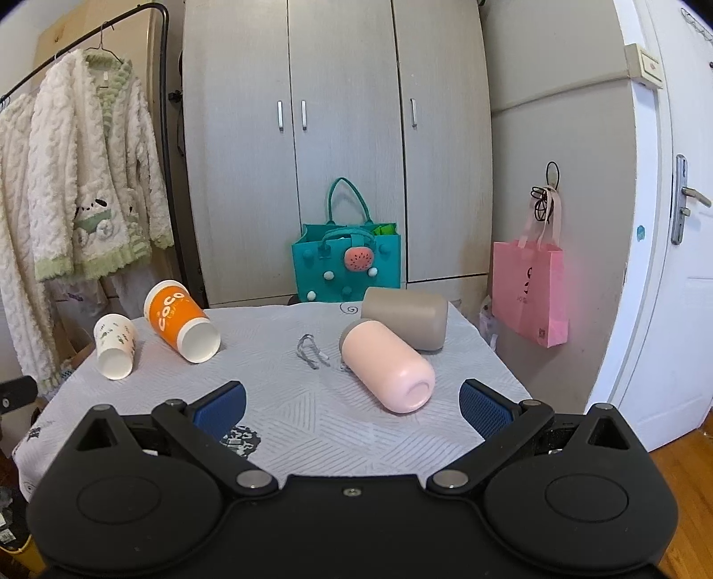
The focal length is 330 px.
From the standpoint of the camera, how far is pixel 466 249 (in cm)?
117.6

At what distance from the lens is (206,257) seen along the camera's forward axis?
100.6 centimetres

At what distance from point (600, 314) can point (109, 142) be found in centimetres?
133.6

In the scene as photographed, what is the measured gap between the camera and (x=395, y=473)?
24.5 cm

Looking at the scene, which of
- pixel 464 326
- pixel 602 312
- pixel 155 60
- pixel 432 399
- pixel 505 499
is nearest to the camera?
pixel 505 499

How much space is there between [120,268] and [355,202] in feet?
2.372

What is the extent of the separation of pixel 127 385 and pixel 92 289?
3.335ft

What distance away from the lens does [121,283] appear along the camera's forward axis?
927 mm

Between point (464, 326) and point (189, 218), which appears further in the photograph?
point (189, 218)

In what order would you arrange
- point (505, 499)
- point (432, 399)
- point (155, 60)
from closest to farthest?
point (505, 499)
point (432, 399)
point (155, 60)

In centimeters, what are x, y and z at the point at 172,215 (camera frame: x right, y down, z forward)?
(-53.0, -28.1, 85.6)

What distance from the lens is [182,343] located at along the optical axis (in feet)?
1.227

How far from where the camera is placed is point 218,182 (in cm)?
92.6

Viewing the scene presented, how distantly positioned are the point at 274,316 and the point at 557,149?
861 millimetres

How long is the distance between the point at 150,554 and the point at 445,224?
1.196 metres

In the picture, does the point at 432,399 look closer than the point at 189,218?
Yes

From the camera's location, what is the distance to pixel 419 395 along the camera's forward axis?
0.301 m

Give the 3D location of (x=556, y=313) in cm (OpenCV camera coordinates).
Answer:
(54.3, 1.0, 75.3)

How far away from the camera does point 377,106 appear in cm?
91.7

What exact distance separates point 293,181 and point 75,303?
105.3 centimetres

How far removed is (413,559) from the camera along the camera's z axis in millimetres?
39

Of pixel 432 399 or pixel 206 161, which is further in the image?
pixel 206 161

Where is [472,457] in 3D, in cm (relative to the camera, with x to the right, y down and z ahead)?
(2.6, 3.2, 6.3)
